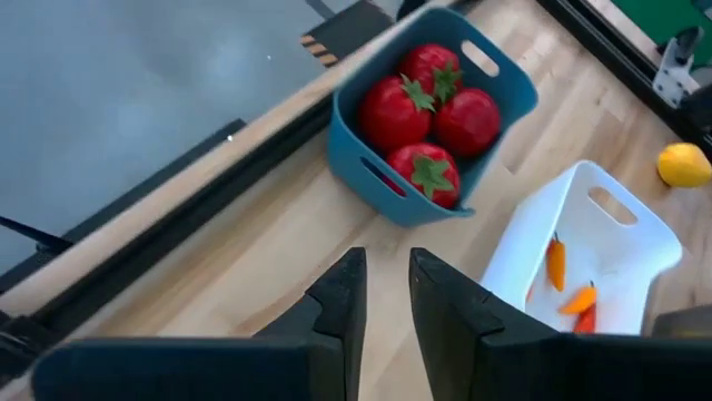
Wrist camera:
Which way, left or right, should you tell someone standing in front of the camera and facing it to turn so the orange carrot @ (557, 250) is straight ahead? left
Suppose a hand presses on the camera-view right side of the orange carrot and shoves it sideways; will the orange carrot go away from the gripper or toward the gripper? toward the gripper
